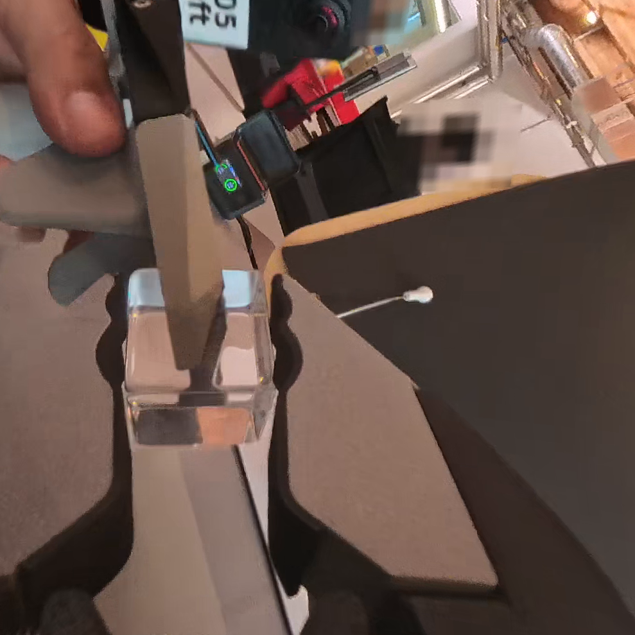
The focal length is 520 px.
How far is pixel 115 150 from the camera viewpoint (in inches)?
5.38

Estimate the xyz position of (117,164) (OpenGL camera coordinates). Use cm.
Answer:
(-5.6, 4.3, -13.5)

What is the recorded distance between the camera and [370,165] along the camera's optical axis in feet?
7.288

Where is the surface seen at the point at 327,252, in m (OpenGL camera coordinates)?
(0.003, 0.044, -0.355)

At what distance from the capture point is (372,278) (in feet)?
1.169

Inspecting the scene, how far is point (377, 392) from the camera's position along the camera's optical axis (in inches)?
3.81

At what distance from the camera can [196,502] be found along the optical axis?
0.304 m

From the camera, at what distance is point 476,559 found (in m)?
0.071

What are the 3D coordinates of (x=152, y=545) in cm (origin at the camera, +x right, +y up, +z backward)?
(-8.5, -11.6, -25.0)

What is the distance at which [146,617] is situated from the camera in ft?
0.749

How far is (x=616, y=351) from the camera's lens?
385 millimetres

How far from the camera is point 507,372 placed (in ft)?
1.180

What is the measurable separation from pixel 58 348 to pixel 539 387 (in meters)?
0.328
